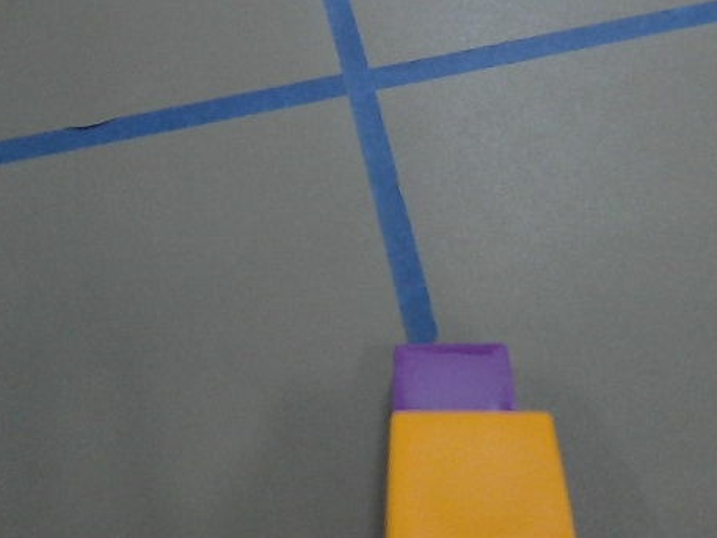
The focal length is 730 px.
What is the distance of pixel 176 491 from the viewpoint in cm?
20.9

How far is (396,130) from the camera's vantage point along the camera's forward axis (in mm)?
253

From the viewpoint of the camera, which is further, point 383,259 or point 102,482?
point 383,259

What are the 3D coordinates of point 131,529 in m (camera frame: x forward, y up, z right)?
(0.206, -0.071, -0.062)

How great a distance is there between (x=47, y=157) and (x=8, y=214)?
2.4 centimetres

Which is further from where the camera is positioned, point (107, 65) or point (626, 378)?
point (107, 65)

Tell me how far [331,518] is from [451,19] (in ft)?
0.597

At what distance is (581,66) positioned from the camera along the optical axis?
0.848ft

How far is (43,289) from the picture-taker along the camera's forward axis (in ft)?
0.781

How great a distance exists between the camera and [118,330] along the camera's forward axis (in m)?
0.230

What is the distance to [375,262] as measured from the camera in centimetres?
23.3

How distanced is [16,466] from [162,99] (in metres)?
0.130

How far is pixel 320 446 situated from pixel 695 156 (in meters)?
0.157

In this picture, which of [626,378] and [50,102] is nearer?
[626,378]

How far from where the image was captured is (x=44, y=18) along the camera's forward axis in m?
0.285

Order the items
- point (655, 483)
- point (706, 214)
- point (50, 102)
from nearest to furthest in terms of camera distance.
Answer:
1. point (655, 483)
2. point (706, 214)
3. point (50, 102)

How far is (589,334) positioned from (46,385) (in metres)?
0.164

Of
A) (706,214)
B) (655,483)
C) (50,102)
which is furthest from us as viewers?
(50,102)

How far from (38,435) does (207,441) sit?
4.9cm

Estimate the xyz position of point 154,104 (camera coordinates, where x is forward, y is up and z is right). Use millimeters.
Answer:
(265, 59, -73)

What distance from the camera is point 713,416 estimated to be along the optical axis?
0.205m

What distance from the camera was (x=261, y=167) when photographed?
25.1cm

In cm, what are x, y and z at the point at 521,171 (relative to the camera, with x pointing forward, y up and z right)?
(24.2, 3.3, 5.5)
